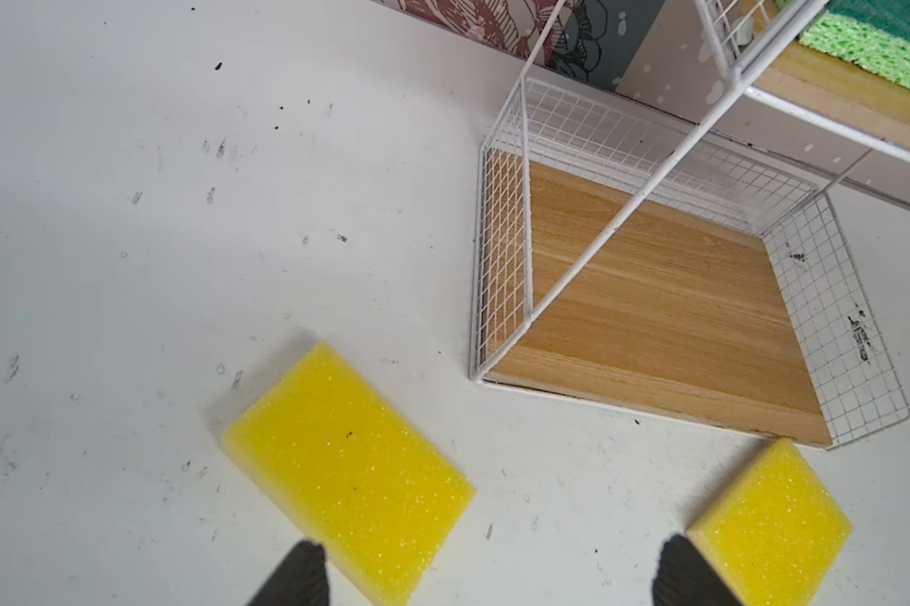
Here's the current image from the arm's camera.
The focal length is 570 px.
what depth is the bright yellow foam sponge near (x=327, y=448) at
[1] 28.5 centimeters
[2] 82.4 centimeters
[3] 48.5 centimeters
1
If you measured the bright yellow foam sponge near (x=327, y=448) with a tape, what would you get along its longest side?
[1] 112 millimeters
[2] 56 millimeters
1
